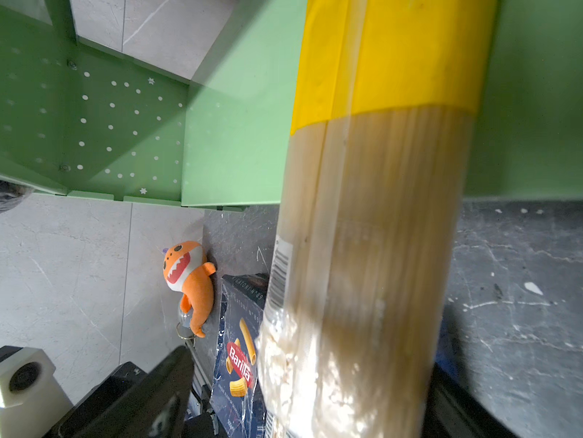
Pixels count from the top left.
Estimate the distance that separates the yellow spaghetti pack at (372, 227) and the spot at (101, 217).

31.0 in

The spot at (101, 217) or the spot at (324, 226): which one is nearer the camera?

the spot at (324, 226)

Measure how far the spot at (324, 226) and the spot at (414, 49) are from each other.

2.2 in

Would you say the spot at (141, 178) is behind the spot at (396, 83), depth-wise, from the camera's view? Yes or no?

yes

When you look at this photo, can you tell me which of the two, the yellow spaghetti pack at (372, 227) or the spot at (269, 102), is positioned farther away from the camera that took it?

the spot at (269, 102)

